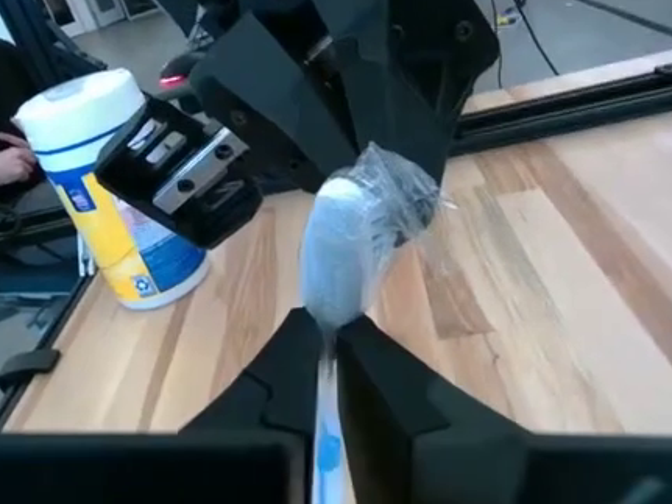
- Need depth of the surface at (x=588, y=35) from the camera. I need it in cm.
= 345.3
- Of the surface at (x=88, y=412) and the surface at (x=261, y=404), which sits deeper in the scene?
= surface at (x=88, y=412)
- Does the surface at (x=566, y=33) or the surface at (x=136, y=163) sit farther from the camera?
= surface at (x=566, y=33)
